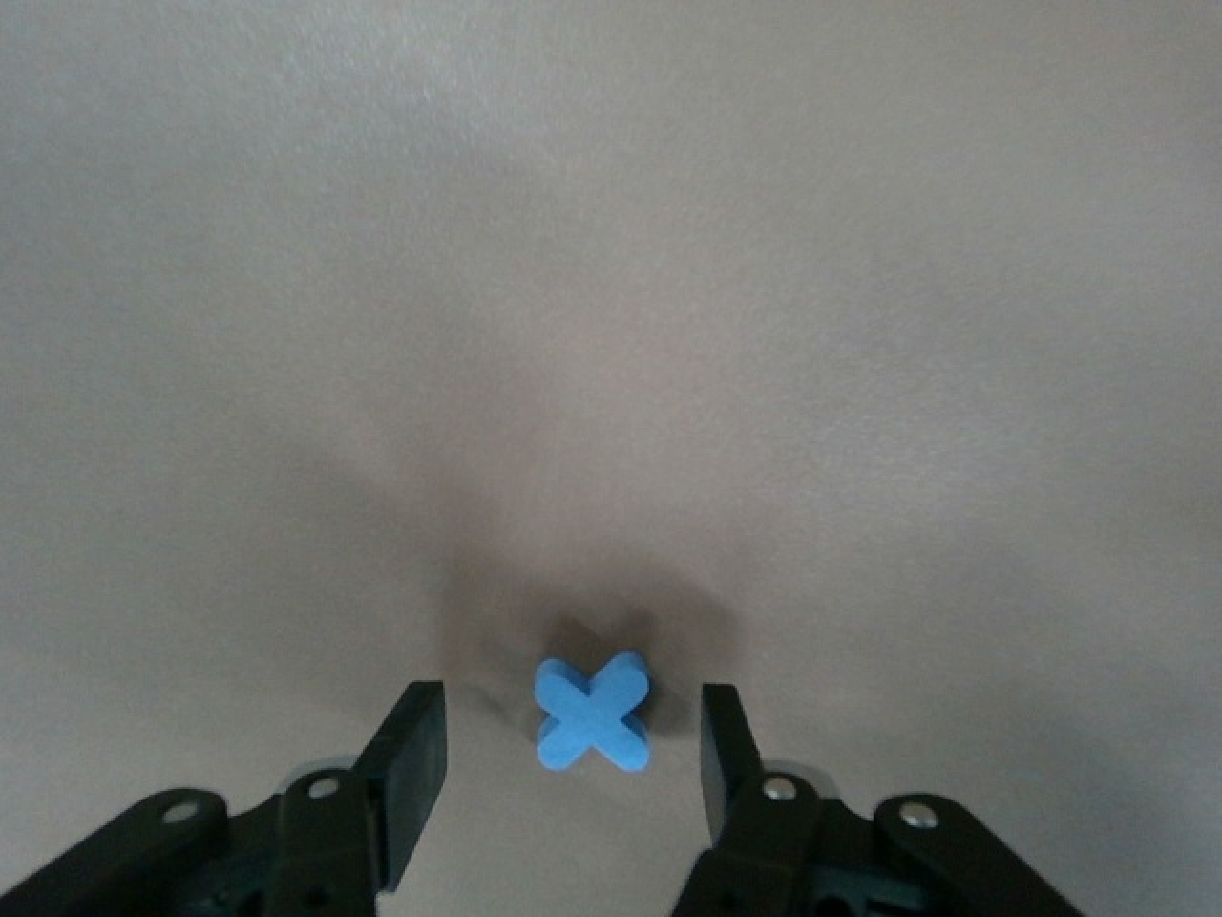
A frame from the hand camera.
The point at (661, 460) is 0 millimeters above the table.
